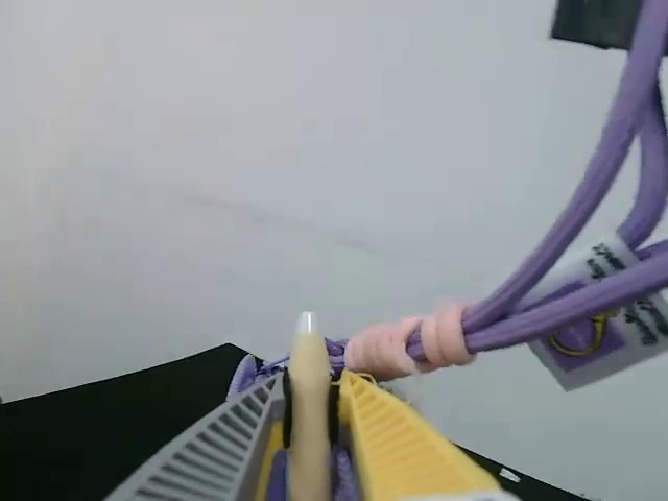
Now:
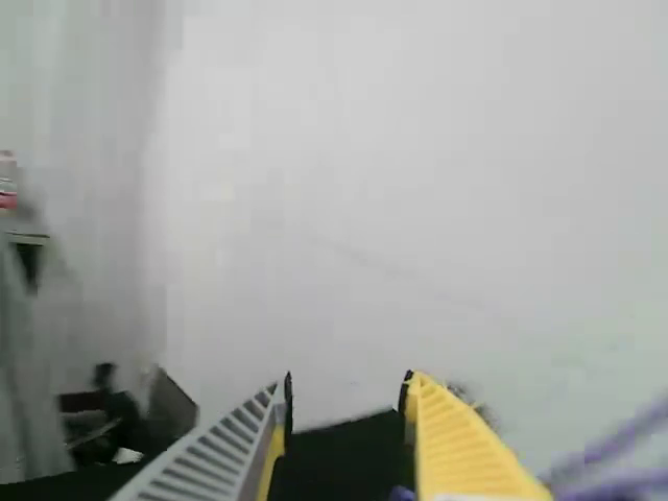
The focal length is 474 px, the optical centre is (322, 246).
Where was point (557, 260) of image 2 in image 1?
[413, 183]
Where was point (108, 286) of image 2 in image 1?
out of view
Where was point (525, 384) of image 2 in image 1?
[391, 311]
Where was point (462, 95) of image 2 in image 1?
[310, 20]
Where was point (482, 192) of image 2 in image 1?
[337, 122]
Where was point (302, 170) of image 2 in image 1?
[141, 117]
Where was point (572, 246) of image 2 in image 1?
[425, 167]
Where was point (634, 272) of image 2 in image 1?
[481, 185]
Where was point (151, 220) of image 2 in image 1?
out of view
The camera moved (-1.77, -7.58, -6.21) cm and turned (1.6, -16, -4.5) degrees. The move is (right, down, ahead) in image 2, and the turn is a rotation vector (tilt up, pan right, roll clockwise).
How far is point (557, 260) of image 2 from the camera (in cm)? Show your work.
In image 1: (413, 183)
Lens distortion: small
Without the rotation = (413, 183) rotated by (-1.6, 16, 4.5) degrees = (566, 204)
Parallax in y = 204 - 260 = -56 px
Pixels from centre = 204 - 246 = -42 px
Depth = (focal length * move down - pixels from centre * move ahead) / parallax = (474 * (-7.58) - (-42) * (-6.21)) / (-56) = (-3592.92 - 260.82) / (-56) = -3853.74 / (-56) = 68.8 cm
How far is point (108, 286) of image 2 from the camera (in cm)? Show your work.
In image 1: out of view, so can't triangulate
Depth by eye: about 174.9 cm
